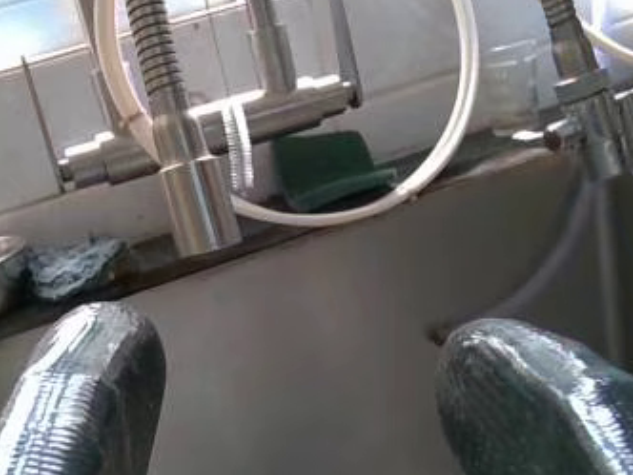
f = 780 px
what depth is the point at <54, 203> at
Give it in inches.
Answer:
About 17.9 inches
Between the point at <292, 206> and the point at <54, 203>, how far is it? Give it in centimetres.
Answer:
About 14.5 centimetres
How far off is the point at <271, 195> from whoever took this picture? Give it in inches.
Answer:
About 19.8 inches
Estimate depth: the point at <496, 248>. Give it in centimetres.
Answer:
About 51.0 centimetres
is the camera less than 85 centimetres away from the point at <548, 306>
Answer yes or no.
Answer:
Yes
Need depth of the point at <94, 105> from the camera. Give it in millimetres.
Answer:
About 439 millimetres
